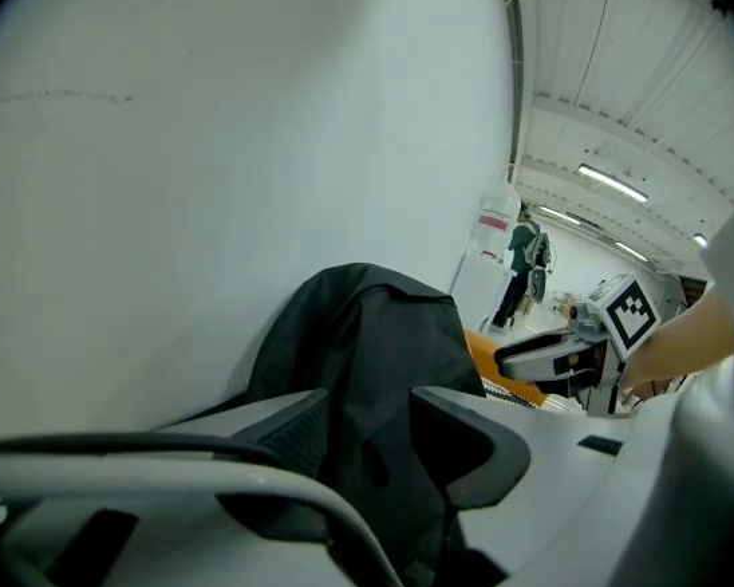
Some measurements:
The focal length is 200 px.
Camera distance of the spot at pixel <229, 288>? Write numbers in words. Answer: seventeen centimetres
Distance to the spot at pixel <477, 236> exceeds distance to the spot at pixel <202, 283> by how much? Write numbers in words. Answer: one hundred eight centimetres
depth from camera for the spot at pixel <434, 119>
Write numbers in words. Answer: thirty-four centimetres
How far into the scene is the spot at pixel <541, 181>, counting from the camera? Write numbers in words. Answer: three hundred eight centimetres
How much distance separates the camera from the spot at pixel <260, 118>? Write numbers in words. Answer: thirteen centimetres
